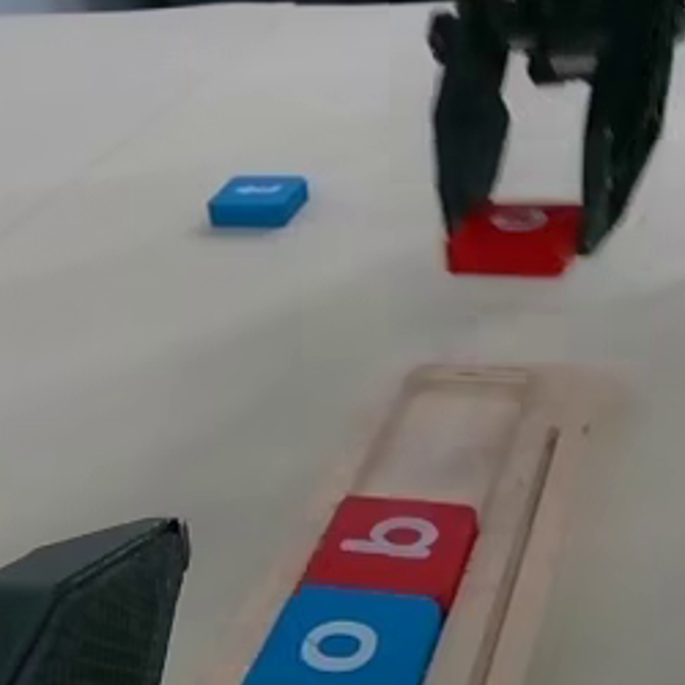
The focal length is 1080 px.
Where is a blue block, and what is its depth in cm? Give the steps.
Position in the image: (346, 648)
Edges: (269, 634), (425, 665)
Size in pixels = sqrt((425 - 269)**2 + (665 - 634)**2) = 159 px
Real size ~ 3.1 cm
Depth = focal length * real size / size in pixels = 1080 * 3.1 / 159 = 21.1 cm
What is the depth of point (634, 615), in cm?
23.6
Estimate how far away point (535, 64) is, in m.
0.298
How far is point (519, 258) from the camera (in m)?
0.312
